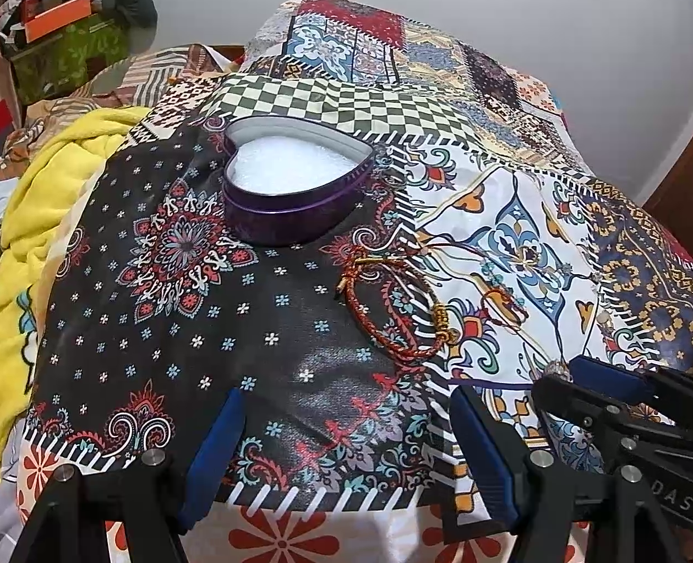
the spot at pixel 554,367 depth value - 16.8 centimetres.
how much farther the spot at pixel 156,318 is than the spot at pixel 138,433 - 4.0 centimetres.
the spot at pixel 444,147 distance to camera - 25.9 centimetres.
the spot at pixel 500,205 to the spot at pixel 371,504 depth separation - 13.8 centimetres.
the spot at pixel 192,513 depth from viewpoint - 6.0 centimetres.
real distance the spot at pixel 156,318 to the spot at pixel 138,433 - 6.4 centimetres.
